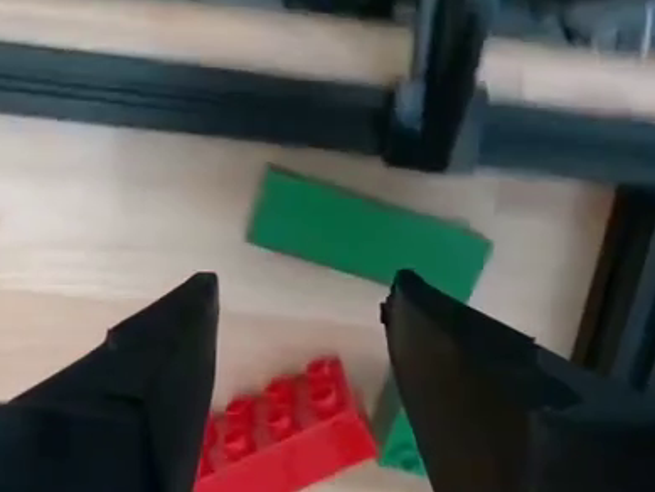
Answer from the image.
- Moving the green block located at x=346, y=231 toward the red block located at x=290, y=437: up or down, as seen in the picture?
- Down
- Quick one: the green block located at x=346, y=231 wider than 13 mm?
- Yes
